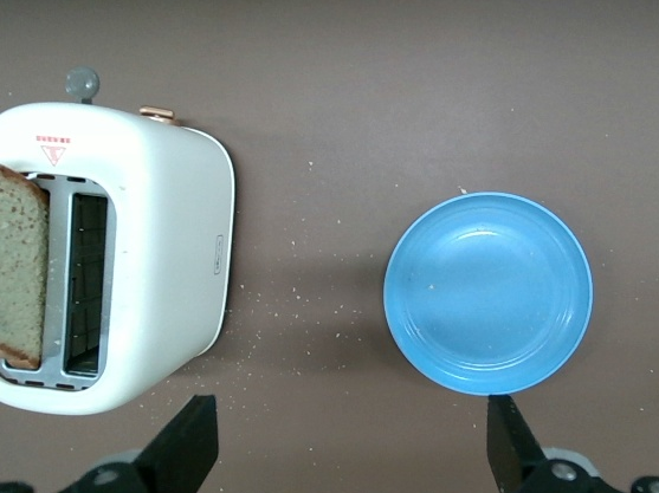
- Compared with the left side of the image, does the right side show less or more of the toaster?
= less
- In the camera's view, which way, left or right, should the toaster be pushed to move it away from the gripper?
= left
